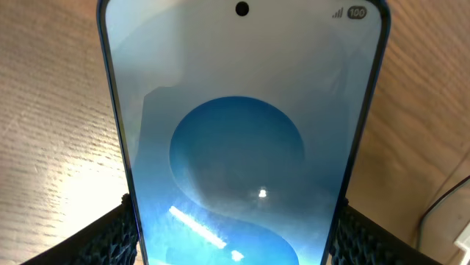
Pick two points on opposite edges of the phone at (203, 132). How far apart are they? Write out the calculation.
Actual size ≈ 7.9 cm
Endpoints: (118, 132), (360, 132)
Size in pixels = 360 - 118 = 242 px
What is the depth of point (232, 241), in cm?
9.2
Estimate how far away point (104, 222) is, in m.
0.08
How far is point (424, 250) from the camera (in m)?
0.34
